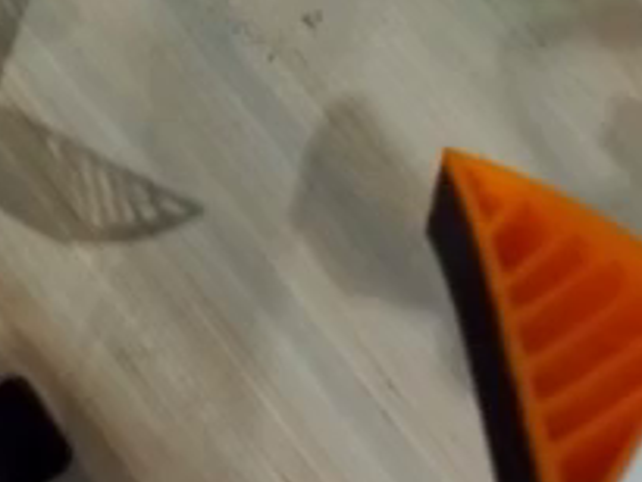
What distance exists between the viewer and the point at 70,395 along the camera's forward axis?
1.614 feet

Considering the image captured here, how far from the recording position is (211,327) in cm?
46.7

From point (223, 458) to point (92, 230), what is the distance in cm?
10.9

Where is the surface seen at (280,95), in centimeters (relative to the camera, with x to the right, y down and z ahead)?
(-1.6, -5.6, 44.0)

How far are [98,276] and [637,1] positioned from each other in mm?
233

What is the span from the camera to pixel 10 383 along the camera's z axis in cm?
48.1

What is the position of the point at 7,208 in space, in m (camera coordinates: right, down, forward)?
(-0.135, -0.014, 0.480)

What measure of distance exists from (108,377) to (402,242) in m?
0.141

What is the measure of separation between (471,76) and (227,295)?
0.424 ft

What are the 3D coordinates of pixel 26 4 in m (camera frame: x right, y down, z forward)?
(-0.122, -0.098, 0.458)

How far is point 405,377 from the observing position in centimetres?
45.2

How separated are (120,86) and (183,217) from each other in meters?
0.059

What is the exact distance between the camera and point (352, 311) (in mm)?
452

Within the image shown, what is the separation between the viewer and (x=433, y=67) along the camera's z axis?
0.424 meters

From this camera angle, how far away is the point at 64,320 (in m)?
0.485

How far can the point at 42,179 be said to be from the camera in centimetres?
47.4

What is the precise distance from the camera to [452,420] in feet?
1.479
